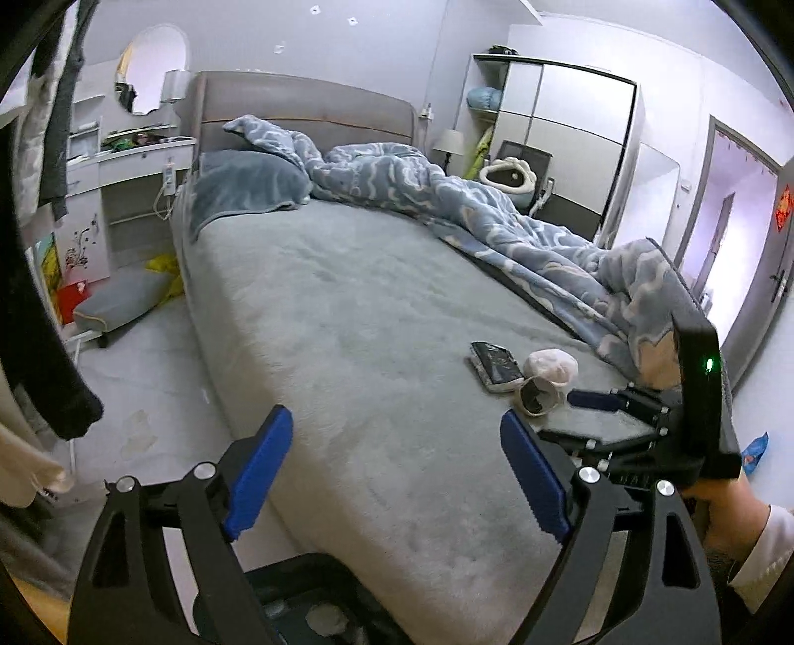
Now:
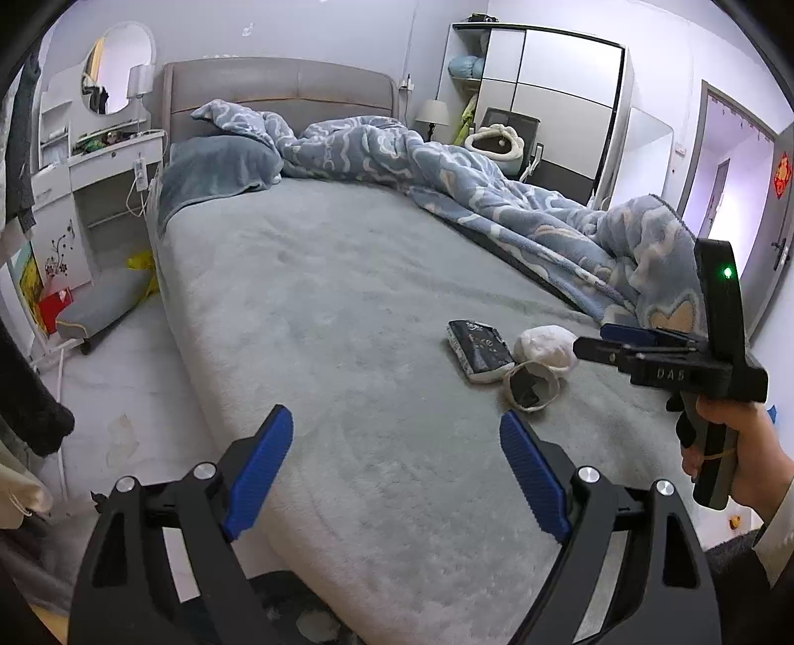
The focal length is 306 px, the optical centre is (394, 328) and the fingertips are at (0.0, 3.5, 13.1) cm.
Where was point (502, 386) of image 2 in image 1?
[513, 396]
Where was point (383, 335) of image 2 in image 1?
[418, 351]
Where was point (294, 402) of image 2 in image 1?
[345, 400]
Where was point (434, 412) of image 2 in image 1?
[460, 413]
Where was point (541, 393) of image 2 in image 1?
[544, 402]
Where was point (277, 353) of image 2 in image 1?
[329, 359]
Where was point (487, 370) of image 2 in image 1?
[502, 382]
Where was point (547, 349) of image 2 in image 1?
[550, 367]
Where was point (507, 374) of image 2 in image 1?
[518, 386]
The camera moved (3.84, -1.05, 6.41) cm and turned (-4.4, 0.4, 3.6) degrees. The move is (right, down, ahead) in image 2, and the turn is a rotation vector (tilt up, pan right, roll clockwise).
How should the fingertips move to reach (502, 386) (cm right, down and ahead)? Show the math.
Match in image 1: (513, 396)
Lens distortion: too large to triangulate
Depth by eye ≈ 27.7 cm
Right of the camera ≈ 10.3 cm
Down from the camera ≈ 5.5 cm
Offset = (right, down, depth) - fingertips = (10.3, 5.5, 27.7) - (0.0, 3.5, 13.1) = (10.3, 2.0, 14.6) cm
Would the fingertips close on that exact spot? no
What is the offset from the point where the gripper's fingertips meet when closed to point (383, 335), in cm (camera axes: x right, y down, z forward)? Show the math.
Match in image 1: (418, 351)
Lens distortion: small
Without the rotation = (418, 351) rotated by (4.4, -0.4, -3.6) degrees = (416, 326)
Disparity in x = 416 - 383 = 33 px
Pixels from centre = 416 - 394 = 22 px
Depth = (focal length * move right - pixels from centre * move ahead) / disparity = (306 * 3.84 - 22 * 6.41) / 33 = (1175.04 - 141.02) / 33 = 1034.02 / 33 = 31.3 cm
Right of the camera = (x - centre x) * depth / focal length = (383 - 394) * 31.3 / 306 = -1.1 cm
Down from the camera = (y - centre y) * depth / focal length = (335 - 328) * 31.3 / 306 = 0.7 cm
Offset = (right, down, depth) - fingertips = (-1.1, 0.7, 31.3) - (0.0, 3.5, 13.1) = (-1.1, -2.8, 18.2) cm
Would the fingertips close on that exact spot? no
